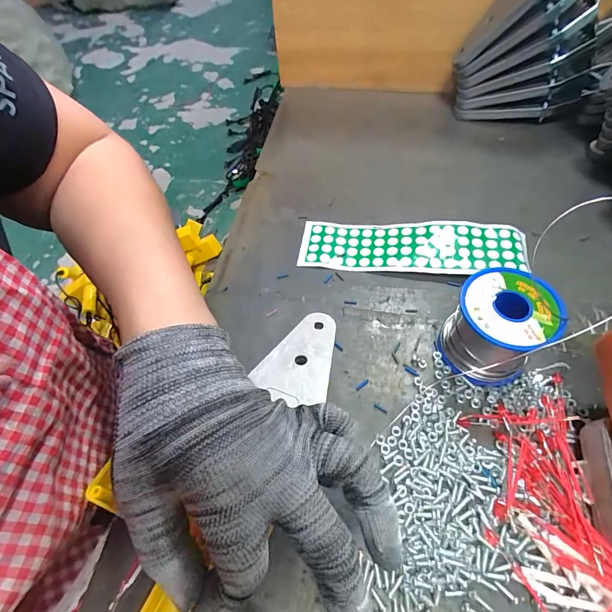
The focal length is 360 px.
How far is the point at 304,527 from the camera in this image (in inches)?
5.98

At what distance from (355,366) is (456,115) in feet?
1.330

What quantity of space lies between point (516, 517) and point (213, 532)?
19.0 cm

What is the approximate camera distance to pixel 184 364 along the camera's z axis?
6.86 inches

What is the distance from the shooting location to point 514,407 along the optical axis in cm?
26.3

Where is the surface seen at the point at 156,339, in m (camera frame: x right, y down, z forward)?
(-0.073, 0.017, 0.179)

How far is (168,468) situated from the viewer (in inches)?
5.86

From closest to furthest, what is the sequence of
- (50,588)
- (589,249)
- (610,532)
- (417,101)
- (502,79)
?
(610,532)
(50,588)
(589,249)
(502,79)
(417,101)

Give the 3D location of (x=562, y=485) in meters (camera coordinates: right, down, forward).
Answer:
(0.159, 0.112, 0.224)

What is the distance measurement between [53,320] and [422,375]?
0.261 m

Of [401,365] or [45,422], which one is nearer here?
[45,422]

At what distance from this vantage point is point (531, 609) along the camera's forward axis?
0.203m

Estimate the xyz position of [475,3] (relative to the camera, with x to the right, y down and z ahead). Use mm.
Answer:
(236, -421, 503)

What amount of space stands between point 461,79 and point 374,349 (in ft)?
1.273

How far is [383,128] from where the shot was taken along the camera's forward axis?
0.500 meters

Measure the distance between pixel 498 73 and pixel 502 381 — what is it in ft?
1.282

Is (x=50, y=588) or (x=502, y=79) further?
(x=502, y=79)

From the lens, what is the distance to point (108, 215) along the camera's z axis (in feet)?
0.805

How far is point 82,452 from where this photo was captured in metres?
0.244

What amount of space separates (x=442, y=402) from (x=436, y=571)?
10.5 cm

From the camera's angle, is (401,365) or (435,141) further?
(435,141)

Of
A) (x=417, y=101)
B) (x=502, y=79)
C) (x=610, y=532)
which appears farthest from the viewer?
(x=417, y=101)

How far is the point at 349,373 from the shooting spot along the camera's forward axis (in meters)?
0.288
